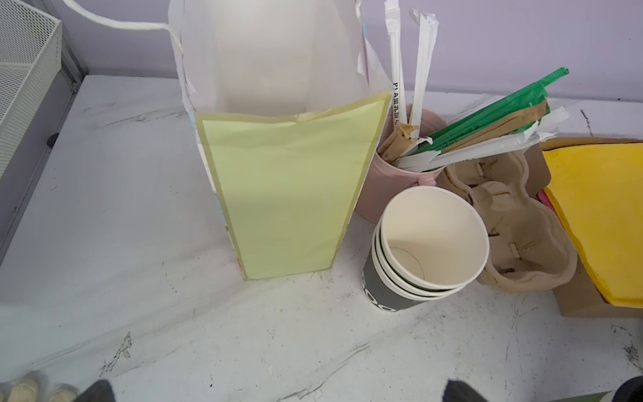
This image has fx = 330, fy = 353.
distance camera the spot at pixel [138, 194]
Around 17.0 inches.
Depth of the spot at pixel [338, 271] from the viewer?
Around 16.3 inches.
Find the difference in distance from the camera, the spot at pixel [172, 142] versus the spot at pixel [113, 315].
Around 4.9 inches.
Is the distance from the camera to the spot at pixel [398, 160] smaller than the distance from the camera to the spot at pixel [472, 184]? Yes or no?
Yes.
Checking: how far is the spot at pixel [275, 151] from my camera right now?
Around 7.7 inches.
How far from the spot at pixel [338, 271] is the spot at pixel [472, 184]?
Around 8.5 inches.
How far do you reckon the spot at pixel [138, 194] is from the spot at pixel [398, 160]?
Around 13.6 inches.
